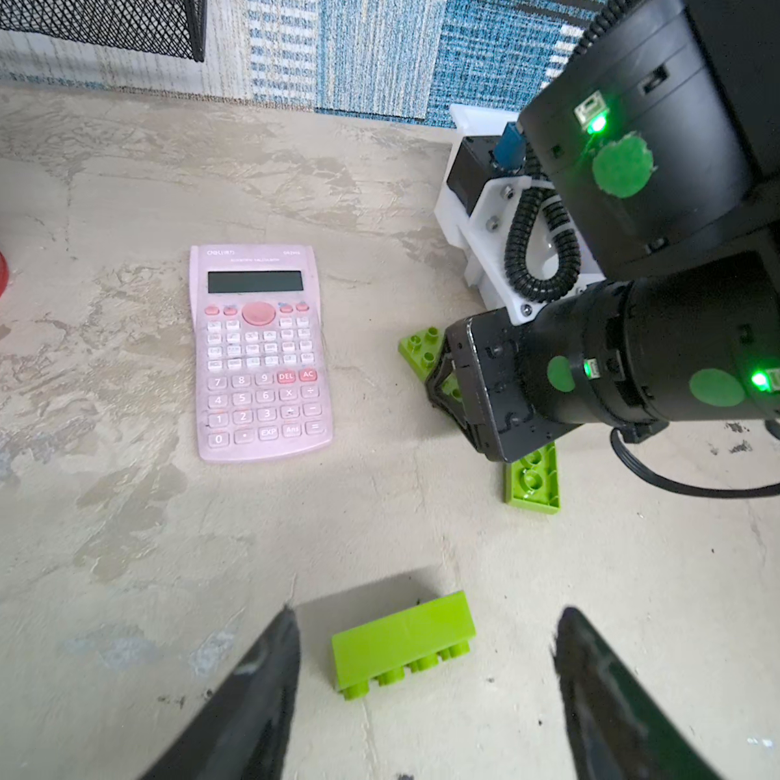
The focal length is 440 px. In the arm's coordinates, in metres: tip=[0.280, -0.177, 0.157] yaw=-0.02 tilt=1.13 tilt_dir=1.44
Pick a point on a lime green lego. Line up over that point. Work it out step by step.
Lime green lego: pixel (423, 635)
Where the gripper would land: (360, 679)
Offset right in the image ≈ 0.027 m
Offset up in the image ≈ 0.016 m
Image right, in the arm's axes = (cos(yaw), sin(yaw)) = (cos(-0.02), sin(-0.02)) = (1.000, -0.020)
Image up, in the arm's axes = (-sin(yaw), cos(yaw)) = (0.020, 1.000)
Move = offset right × image right + offset up × image up = 0.027 × (1.000, -0.020) + 0.016 × (0.020, 1.000) = (0.027, 0.015) m
New position = tip + move = (0.280, -0.177) + (0.027, 0.015) = (0.307, -0.162) m
Distance to move = √(0.027² + 0.015²) = 0.031 m
Lined up before moving (within 0.02 m)? 0.031 ≥ 0.02, so no
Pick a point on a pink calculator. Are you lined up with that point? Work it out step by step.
Pink calculator: pixel (263, 391)
Where the gripper would land: (360, 679)
Offset right in the image ≈ -0.067 m
Offset up in the image ≈ 0.136 m
Image right, in the arm's axes = (cos(yaw), sin(yaw)) = (cos(-0.02), sin(-0.02)) = (1.000, -0.020)
Image up, in the arm's axes = (-sin(yaw), cos(yaw)) = (0.020, 1.000)
Move = offset right × image right + offset up × image up = -0.067 × (1.000, -0.020) + 0.136 × (0.020, 1.000) = (-0.064, 0.137) m
New position = tip + move = (0.280, -0.177) + (-0.064, 0.137) = (0.216, -0.040) m
Distance to move = √((-0.064)² + 0.137²) = 0.151 m
Lined up (within 0.02 m)? 0.151 ≥ 0.02, so no
